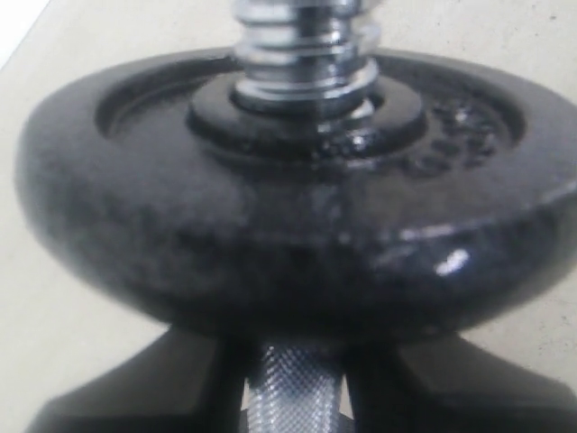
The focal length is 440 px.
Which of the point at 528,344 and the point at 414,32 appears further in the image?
the point at 414,32

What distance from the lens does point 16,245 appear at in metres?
0.401

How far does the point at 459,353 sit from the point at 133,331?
10.72 inches

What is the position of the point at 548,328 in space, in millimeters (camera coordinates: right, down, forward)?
(112, 56, 191)

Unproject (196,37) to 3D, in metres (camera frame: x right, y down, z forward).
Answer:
(-0.072, -0.126, 0.355)

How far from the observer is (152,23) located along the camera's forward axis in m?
0.387

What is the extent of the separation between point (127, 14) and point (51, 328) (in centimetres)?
27.8

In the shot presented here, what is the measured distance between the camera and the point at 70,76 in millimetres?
433

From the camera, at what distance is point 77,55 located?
436 mm

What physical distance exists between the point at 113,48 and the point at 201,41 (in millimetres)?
109

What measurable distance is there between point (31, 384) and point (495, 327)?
1.087 feet

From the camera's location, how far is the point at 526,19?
23.0 centimetres

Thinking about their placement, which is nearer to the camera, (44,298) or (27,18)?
(44,298)

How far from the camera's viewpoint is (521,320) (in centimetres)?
19.7

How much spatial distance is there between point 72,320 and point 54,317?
0.023m

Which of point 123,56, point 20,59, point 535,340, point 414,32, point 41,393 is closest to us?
point 535,340

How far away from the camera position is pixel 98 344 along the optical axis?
0.316 m

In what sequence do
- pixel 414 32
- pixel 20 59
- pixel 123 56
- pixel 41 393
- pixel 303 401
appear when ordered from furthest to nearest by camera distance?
1. pixel 20 59
2. pixel 123 56
3. pixel 41 393
4. pixel 414 32
5. pixel 303 401

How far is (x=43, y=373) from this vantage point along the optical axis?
33.7 cm

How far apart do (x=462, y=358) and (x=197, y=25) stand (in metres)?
0.342

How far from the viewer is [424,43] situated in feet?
0.835

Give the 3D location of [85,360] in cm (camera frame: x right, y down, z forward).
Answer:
(-14.3, 11.6, 31.8)

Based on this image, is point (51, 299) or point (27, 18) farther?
point (27, 18)
